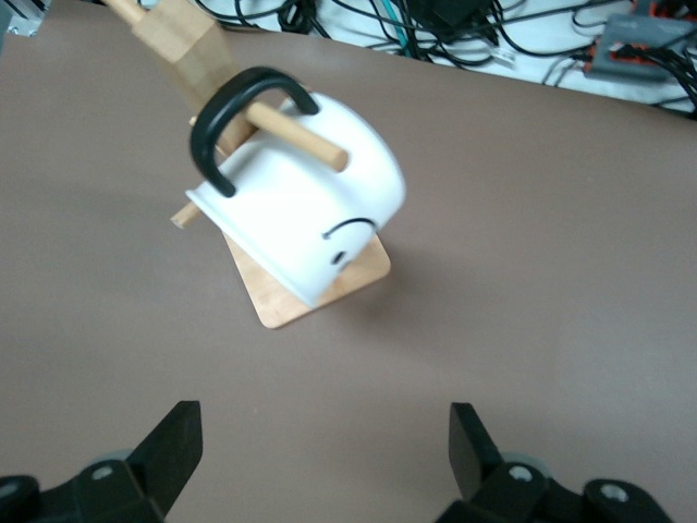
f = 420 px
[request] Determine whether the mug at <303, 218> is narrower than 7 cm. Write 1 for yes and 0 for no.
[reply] 0
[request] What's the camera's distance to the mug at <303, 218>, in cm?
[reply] The camera is 20.1 cm from the mug at <303, 218>.
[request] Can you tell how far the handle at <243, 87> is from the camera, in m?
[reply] The camera is 0.175 m from the handle at <243, 87>.
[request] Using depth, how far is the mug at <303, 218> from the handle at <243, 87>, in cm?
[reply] It comes to 6.2 cm.
